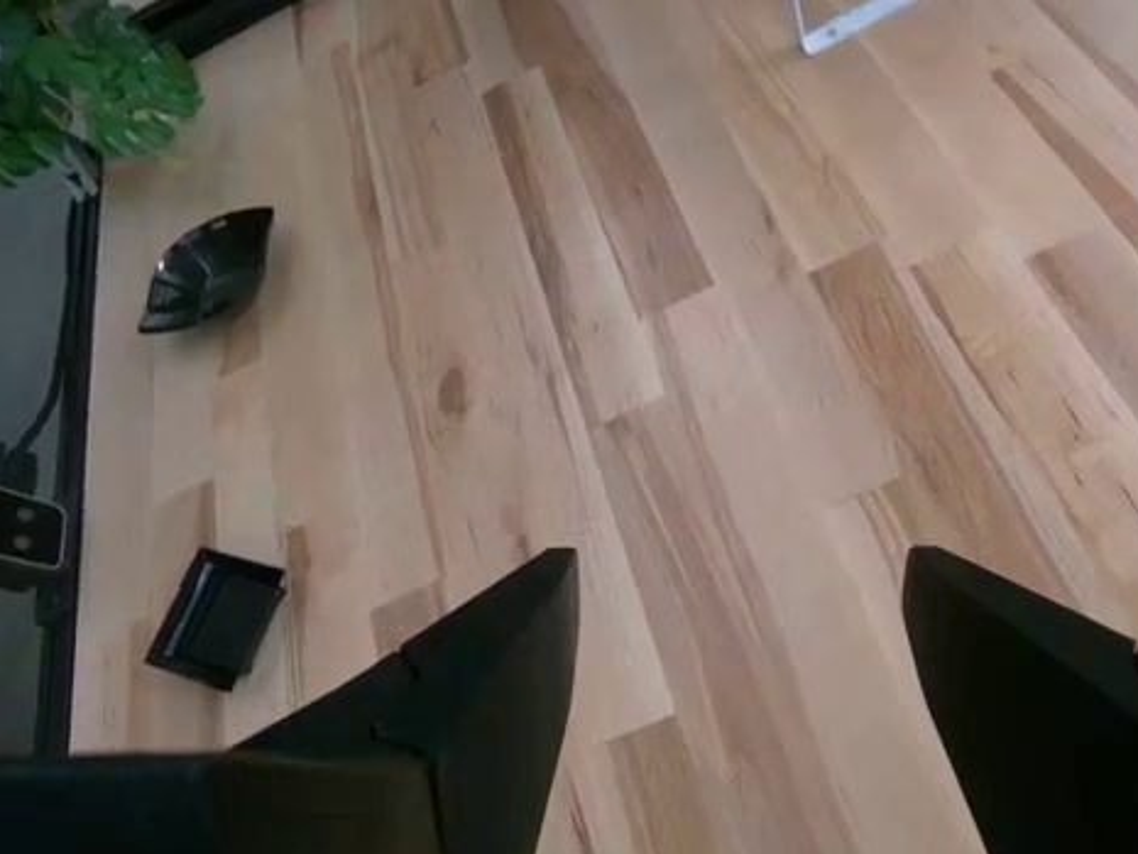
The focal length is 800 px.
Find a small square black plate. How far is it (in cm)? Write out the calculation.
Pixel: (209, 637)
Edges: (191, 675), (246, 561)
Size in pixels = sqrt((246 - 191)^2 + (675 - 561)^2) = 127 px
Physical size: about 5.9 cm
Distance = focal length * physical size / size in pixels = 800 * 5.9 / 127 = 37.2 cm
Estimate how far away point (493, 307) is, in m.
0.45
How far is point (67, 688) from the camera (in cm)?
42.3
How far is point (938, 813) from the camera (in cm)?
28.7
